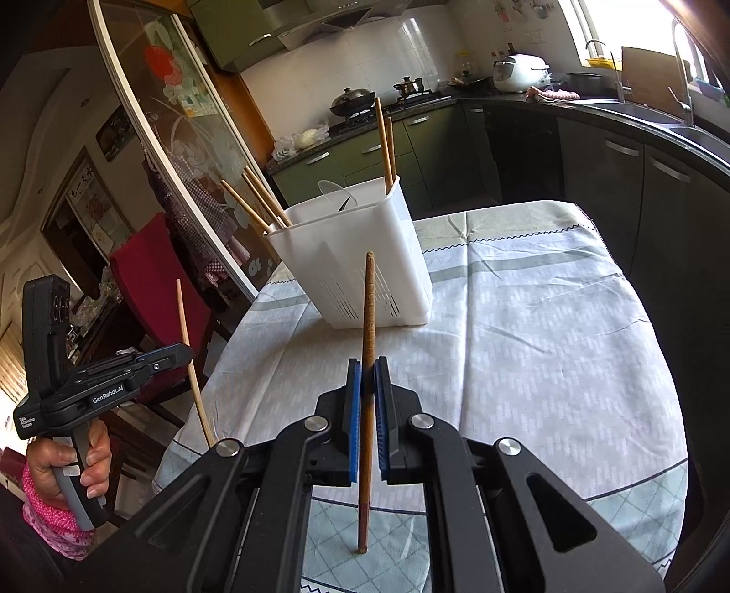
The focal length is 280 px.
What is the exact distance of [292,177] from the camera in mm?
1567

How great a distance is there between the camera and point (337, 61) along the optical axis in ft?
4.92

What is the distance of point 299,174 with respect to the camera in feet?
5.13

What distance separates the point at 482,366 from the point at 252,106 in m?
2.25

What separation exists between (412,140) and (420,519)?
174.9 cm

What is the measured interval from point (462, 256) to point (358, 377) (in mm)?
312

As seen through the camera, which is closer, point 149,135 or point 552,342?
point 552,342

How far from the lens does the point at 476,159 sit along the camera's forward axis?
1.56 m

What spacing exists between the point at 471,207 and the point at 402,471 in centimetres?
194.5

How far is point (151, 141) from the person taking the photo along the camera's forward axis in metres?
0.59

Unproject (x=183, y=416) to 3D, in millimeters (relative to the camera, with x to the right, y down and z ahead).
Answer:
(-1120, 722, 1388)

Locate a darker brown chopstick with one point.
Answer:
[368,310]

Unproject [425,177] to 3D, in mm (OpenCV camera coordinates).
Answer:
(403, -789, 1642)

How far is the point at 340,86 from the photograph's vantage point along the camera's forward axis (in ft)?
5.34

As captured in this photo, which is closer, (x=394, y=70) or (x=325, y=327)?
(x=325, y=327)

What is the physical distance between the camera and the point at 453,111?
4.414 feet

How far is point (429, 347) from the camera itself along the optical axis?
11.29 inches

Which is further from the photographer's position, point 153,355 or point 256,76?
point 256,76
